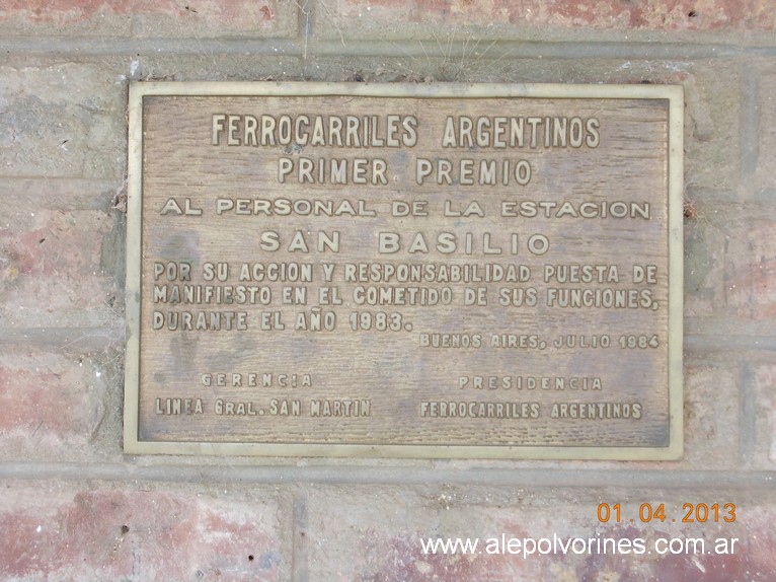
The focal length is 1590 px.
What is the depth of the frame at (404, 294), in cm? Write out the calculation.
Endpoints: (126, 271), (682, 271)
Physical span ≈ 30.2 cm
Span in pixels = 682 - 126 = 556 px
Distance = focal length * physical span / span in pixels = 1590 * 30.2 / 556 = 86.4 cm
